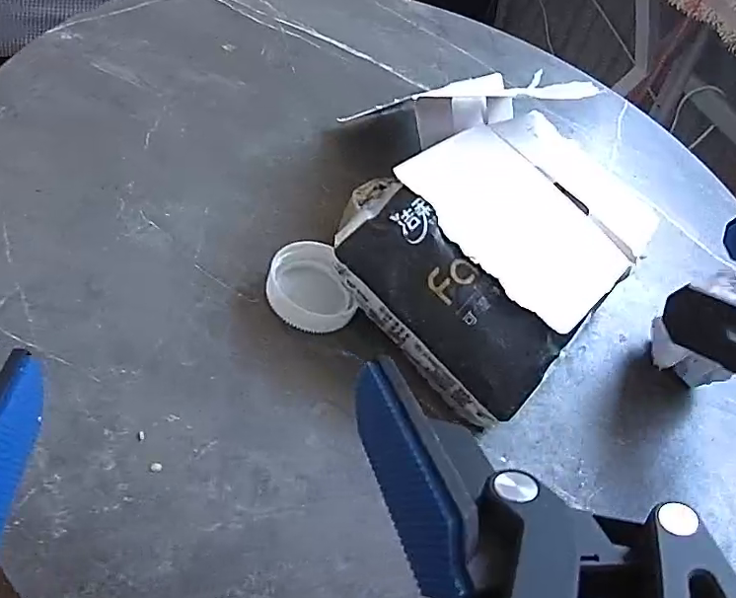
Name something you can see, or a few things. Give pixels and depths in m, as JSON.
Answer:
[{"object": "white cap", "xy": [311, 290], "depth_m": 0.194}, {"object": "black wrapper", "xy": [459, 315], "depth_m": 0.175}, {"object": "round grey marble table", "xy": [123, 186], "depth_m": 0.200}]

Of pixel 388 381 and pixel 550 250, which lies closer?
pixel 388 381

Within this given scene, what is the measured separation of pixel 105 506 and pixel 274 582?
0.147 feet

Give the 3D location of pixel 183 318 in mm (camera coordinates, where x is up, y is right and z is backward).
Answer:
(-6, -54, -174)

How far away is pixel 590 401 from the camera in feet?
0.69

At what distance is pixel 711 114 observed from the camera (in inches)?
41.53

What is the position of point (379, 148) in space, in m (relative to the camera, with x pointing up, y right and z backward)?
(0.067, 0.006, -0.269)

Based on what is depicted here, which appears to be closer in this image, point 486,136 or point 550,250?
point 550,250

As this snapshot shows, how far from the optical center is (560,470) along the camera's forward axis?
187mm

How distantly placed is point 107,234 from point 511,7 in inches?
69.14

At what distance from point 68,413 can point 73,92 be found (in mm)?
155

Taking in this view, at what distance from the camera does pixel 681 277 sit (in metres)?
0.29

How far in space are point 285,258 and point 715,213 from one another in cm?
31.9

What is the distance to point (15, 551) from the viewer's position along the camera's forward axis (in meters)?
0.11

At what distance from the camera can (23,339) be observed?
0.15 m

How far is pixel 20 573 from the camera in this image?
11.1 cm

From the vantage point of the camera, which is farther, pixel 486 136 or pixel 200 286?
pixel 486 136

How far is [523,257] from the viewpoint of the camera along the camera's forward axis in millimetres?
181
